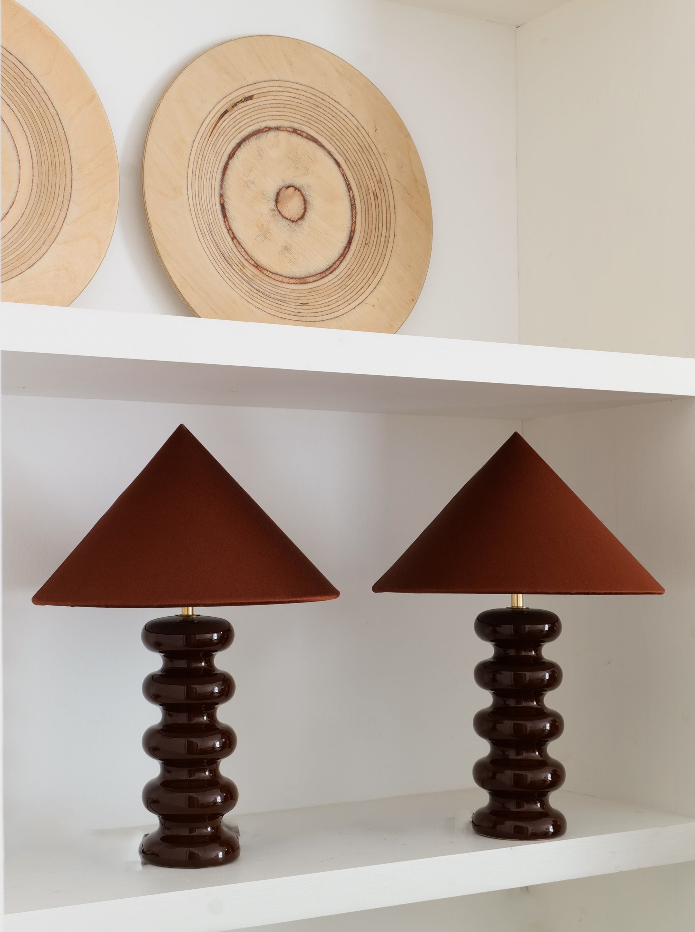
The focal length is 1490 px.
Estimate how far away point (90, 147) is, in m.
1.83
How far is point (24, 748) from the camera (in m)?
1.80
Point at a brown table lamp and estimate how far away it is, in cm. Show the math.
Pixel: (185, 569)
Opposite edges: (181, 428), (192, 864)
Size in the image = sqrt((192 - 181)^2 + (864 - 428)^2) = 436 px
Physical size ≈ 48.1 cm
Depth = focal length * physical size / size in the image = 1490 * 48.1 / 436 = 164.4 cm
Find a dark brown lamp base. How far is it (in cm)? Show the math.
Pixel: (188, 745)
Opposite edges: (188, 617), (190, 867)
Size in the image = sqrt((190 - 188)^2 + (867 - 617)^2) = 250 px
Physical size ≈ 27.9 cm
Depth = focal length * physical size / size in the image = 1490 * 27.9 / 250 = 166.3 cm
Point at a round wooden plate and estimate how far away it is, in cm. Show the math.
Pixel: (285, 189)
Opposite edges: (182, 72), (400, 323)
Size in the image = sqrt((400 - 182)^2 + (323 - 72)^2) = 332 px
Physical size ≈ 44.2 cm
Depth = focal length * physical size / size in the image = 1490 * 44.2 / 332 = 198.4 cm
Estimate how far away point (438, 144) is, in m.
2.15
